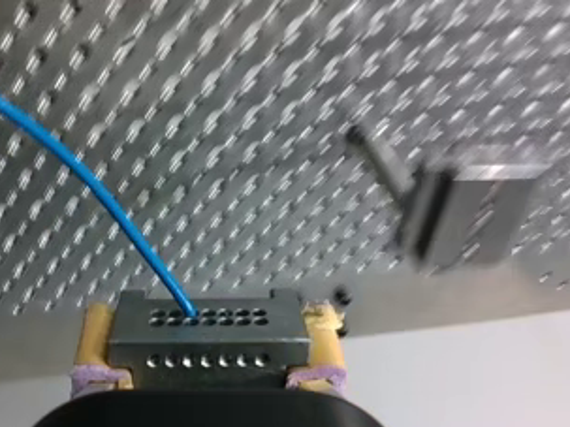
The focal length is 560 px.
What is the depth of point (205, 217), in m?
0.326
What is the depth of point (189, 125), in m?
0.289
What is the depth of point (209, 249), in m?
0.341
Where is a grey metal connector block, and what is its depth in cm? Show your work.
Pixel: (463, 198)
Edge pixels: (431, 268), (447, 153)
Size in pixels = sqrt((447 - 431)^2 + (268 - 153)^2) = 116 px
True size: about 4.2 cm
Depth = focal length * true size / size in pixels = 560 * 4.2 / 116 = 20.3 cm
